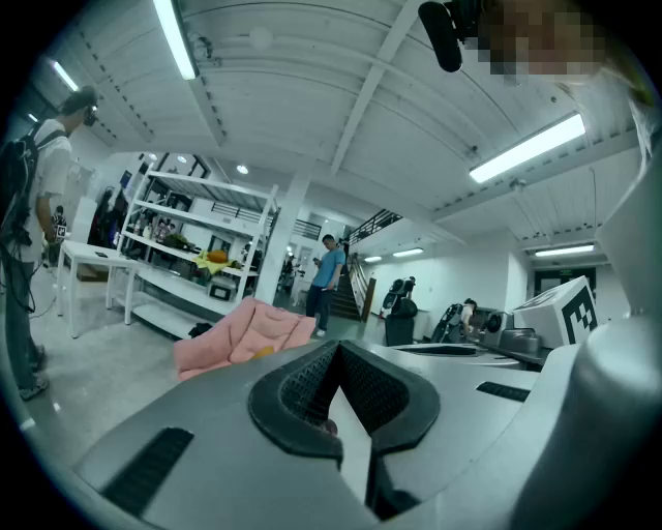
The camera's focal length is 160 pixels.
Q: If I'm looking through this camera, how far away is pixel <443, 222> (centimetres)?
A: Approx. 277.1 cm.
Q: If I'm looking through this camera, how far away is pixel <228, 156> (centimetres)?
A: Approx. 208.0 cm.
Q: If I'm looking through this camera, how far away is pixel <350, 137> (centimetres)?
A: Approx. 147.7 cm.
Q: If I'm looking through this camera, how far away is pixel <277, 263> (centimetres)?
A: Approx. 195.0 cm.
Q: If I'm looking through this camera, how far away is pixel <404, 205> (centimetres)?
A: Approx. 261.9 cm.
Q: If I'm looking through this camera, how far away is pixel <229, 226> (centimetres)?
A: Approx. 137.1 cm.
